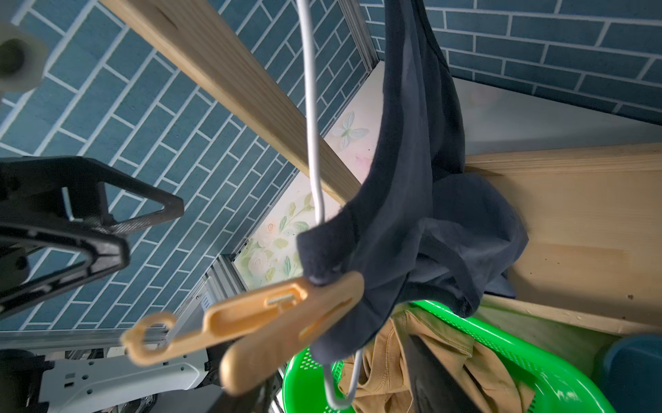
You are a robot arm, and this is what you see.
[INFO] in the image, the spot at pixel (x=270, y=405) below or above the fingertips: below
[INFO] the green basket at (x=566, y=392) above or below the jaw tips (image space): below
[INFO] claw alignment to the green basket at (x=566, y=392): right 10.8 in; down 8.3 in
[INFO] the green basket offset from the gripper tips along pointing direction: 3.8 in
